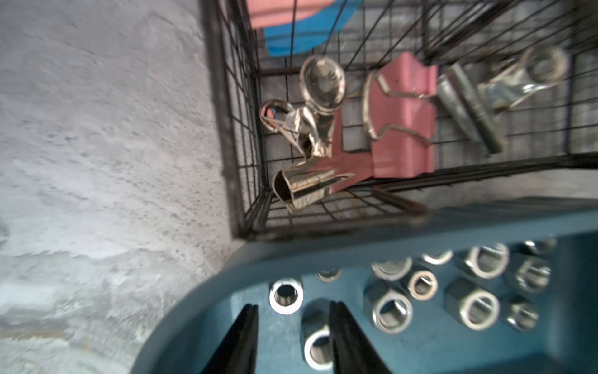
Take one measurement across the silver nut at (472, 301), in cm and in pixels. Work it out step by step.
Actual size ≈ 2.3 cm
Edge pixels: (461, 323), (481, 287)
Apparent size = √((481 - 461)² + (323 - 287)²) = 41 px
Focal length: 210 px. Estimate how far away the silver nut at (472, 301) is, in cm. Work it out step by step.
Distance from the camera = focal length · actual size / apparent size = 210 · 2.3 / 41 = 11.8 cm
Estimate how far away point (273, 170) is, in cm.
11.5
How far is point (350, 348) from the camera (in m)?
0.065
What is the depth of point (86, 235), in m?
0.112
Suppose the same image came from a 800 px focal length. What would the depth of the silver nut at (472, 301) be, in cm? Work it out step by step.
Distance from the camera = focal length · actual size / apparent size = 800 · 2.3 / 41 = 44.9 cm
